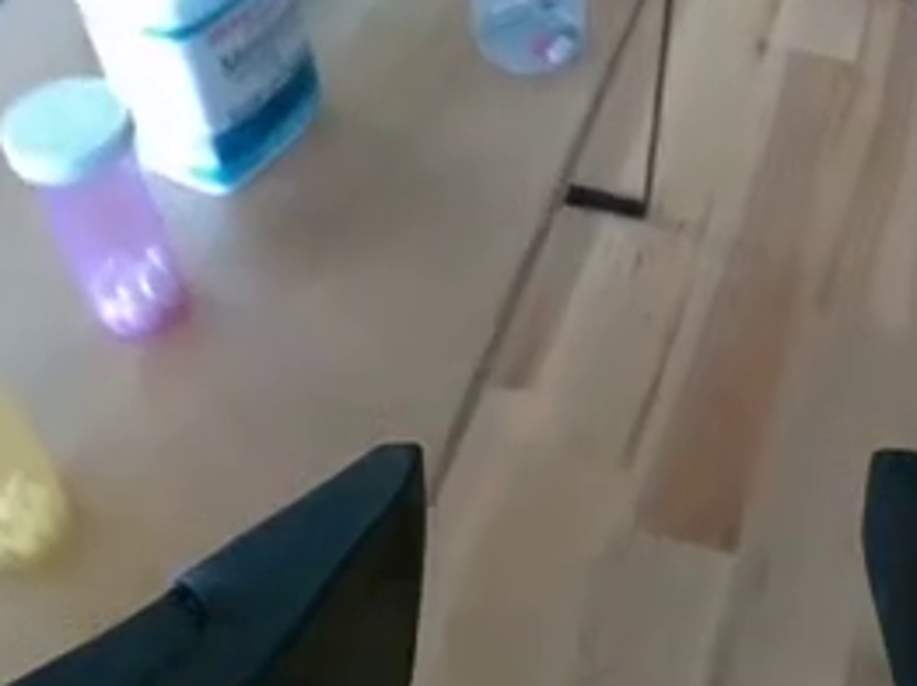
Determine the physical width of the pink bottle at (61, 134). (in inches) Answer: I'd estimate 0.9 inches.
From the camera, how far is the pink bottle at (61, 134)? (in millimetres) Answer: Its depth is about 234 millimetres.
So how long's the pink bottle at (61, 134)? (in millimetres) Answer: I'd put the pink bottle at (61, 134) at 62 millimetres.
